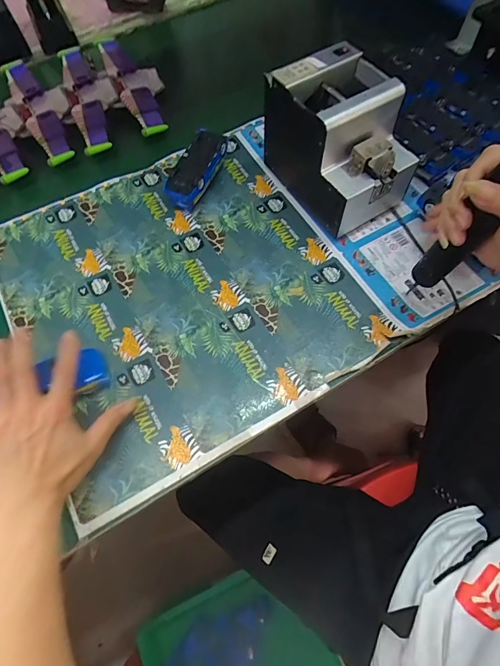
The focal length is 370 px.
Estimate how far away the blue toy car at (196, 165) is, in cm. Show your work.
Edge pixels: (219, 134), (173, 206)
Actual size ≈ 12.9 cm
Size in the image = √((219 - 173)² + (206 - 134)²) = 85 px
Distance = focal length · actual size / size in the image = 370 · 12.9 / 85 = 56.2 cm
